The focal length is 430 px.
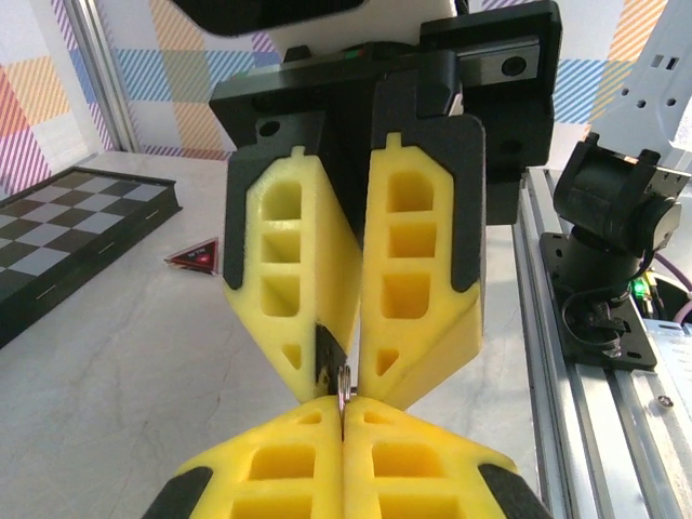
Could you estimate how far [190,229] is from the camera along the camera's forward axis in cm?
54.4

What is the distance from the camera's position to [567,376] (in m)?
0.344

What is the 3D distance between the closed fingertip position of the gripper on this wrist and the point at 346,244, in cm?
5.0

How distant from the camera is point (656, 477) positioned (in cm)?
27.5

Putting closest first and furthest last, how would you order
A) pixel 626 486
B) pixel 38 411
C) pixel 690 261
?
pixel 626 486, pixel 38 411, pixel 690 261

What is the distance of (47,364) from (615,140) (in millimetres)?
506

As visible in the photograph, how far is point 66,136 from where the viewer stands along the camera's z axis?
2.381ft

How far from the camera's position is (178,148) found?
2.743 feet

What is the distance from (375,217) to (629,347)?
361 mm

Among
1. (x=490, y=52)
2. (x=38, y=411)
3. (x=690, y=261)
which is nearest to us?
(x=490, y=52)

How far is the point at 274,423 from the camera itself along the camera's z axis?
0.078 meters

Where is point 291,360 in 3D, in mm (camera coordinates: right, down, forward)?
(-11, 23, 99)

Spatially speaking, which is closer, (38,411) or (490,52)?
(490,52)

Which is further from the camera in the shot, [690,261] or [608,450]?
[690,261]

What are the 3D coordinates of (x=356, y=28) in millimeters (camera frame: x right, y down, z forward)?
(5, -68, 124)

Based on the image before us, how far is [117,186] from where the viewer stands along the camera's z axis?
0.561m

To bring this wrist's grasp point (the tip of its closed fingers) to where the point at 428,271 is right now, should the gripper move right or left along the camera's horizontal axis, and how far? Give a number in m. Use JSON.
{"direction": "right", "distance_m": 0.018}

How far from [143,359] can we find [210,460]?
0.340m

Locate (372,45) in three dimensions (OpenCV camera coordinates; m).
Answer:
(0.009, -0.062, 0.122)

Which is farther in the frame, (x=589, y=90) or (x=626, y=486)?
(x=589, y=90)

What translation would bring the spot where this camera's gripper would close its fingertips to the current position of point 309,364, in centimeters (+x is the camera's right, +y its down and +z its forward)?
(-0.8, -1.2, 0.4)

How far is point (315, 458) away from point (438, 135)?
72mm

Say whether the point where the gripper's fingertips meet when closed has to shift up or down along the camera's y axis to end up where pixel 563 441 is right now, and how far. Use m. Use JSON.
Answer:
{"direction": "down", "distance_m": 0.093}

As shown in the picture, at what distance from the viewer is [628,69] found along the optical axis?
576 millimetres

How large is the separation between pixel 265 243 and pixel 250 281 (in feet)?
0.033

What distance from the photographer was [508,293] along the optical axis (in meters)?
0.431

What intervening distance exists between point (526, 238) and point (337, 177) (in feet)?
1.492
